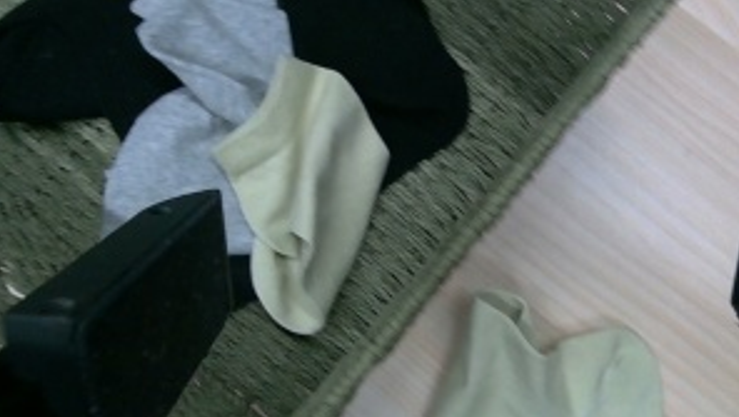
How far does the table at pixel (x=647, y=176) lie from the point of view of this shot?
Answer:
11 inches
Give me the range from the camera to the spot at (x=133, y=193).
Answer:
11 inches
If I'm looking through this camera, how far away is the basket at pixel (x=430, y=206)?
Answer:
11 inches
is the spot at (x=488, y=101) closer than 20 inches to the camera
Return a boolean.
Answer:
True
